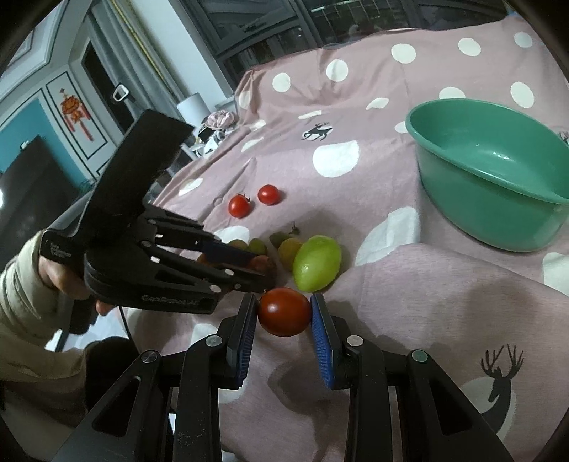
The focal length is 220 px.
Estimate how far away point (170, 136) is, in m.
0.082
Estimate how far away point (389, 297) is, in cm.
11.3
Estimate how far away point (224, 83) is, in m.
1.163
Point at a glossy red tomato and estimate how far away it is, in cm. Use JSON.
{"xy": [283, 312], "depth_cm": 10.5}
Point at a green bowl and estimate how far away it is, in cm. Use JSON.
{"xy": [444, 153], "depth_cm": 10.8}
